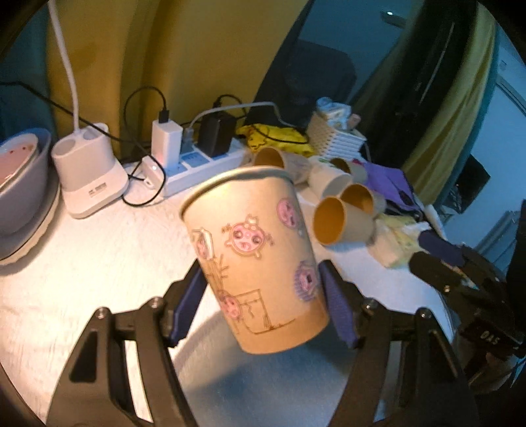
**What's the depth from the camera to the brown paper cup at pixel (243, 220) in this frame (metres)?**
0.087 metres

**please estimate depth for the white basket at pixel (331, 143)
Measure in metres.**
0.361 metres

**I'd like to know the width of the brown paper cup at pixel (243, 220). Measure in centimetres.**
5.5 centimetres

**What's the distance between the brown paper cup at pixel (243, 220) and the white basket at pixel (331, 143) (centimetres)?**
33.9 centimetres

